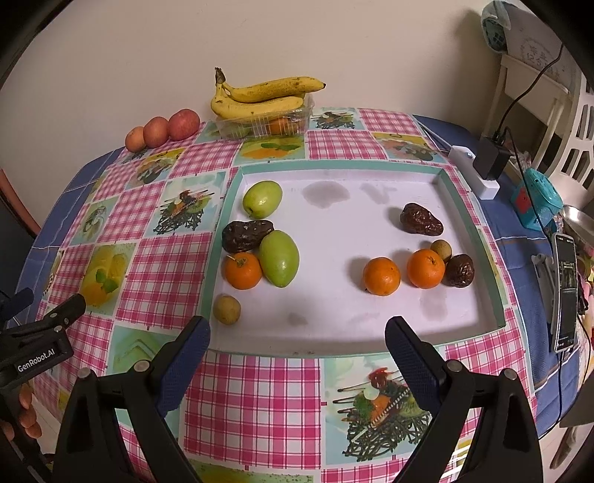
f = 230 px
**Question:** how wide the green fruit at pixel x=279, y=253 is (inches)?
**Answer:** Maybe 1.4 inches.

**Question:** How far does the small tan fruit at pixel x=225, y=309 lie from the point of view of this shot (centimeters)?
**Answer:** Depth: 19.0 centimeters.

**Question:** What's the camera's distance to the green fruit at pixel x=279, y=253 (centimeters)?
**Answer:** The depth is 20.0 centimeters.

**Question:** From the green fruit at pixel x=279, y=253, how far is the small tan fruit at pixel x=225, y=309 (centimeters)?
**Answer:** Around 6.8 centimeters.

